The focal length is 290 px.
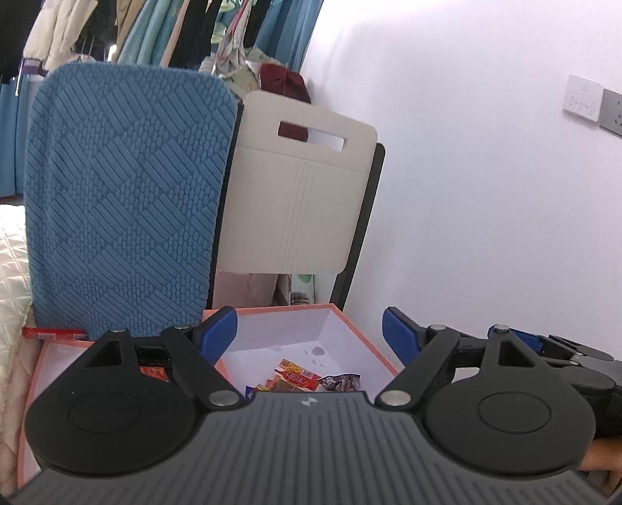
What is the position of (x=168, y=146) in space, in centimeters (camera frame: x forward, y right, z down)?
(38.6, -21.5, -14.8)

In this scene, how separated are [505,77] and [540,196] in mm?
301

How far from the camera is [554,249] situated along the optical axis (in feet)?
1.420

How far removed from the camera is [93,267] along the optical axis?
1.303 ft

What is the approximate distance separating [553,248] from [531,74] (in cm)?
39.1

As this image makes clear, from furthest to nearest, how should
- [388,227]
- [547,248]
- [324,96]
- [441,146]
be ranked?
[324,96] > [388,227] > [441,146] > [547,248]

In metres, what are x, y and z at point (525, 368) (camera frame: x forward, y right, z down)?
(0.061, 0.060, 0.034)

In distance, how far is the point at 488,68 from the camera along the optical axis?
53.5 cm

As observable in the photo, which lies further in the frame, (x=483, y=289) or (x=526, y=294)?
(x=483, y=289)

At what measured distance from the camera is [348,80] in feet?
3.458

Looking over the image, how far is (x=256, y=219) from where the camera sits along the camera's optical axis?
54.2 cm

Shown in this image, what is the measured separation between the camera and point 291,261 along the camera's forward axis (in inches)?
24.10

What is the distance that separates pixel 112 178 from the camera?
36.4 cm

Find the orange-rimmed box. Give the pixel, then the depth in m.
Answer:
(347, 325), 0.624 m

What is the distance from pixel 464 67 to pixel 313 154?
0.503 metres

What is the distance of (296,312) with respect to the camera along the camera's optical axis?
0.622 meters

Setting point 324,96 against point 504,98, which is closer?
point 504,98

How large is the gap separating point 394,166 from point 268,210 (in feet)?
1.547
